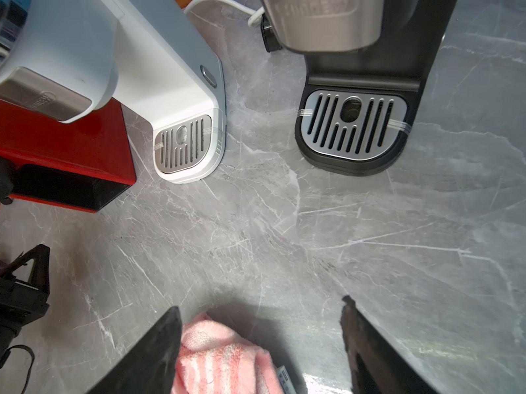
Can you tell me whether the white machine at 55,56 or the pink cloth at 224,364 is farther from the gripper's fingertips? white machine
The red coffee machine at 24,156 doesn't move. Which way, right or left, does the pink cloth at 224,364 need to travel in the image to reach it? left
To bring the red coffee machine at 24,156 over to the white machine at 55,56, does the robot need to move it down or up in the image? up
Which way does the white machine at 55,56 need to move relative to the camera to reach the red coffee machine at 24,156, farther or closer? farther
